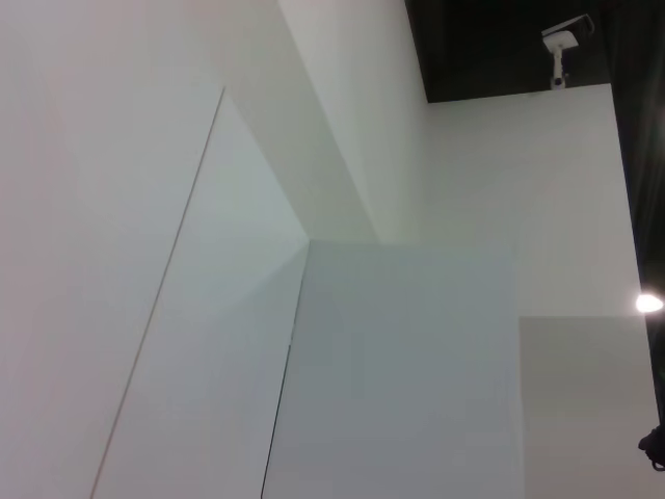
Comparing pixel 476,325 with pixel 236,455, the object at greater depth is pixel 476,325.
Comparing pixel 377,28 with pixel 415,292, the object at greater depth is pixel 377,28.
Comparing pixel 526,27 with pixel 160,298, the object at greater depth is pixel 526,27.
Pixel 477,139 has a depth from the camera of 2.601 meters.
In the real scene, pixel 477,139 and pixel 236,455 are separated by 2.006 meters, point to point.
